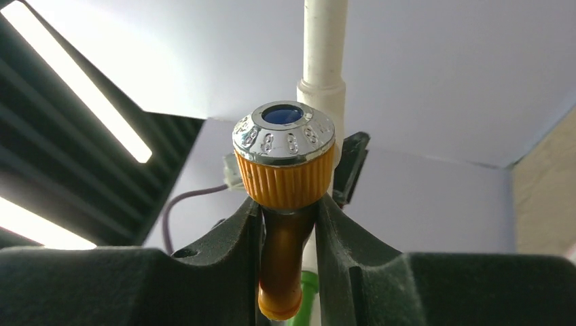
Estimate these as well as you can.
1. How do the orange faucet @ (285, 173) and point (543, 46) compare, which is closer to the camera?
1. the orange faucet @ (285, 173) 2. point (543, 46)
1. the orange faucet @ (285, 173)
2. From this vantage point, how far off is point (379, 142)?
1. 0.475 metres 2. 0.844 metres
2. 0.844 metres
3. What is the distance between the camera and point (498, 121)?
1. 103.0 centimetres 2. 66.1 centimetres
2. 66.1 centimetres
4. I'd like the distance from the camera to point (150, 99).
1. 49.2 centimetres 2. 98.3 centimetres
2. 98.3 centimetres
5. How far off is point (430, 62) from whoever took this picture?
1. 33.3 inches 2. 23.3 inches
2. 23.3 inches
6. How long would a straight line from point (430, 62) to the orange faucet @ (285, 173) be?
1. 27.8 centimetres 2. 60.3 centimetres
2. 60.3 centimetres
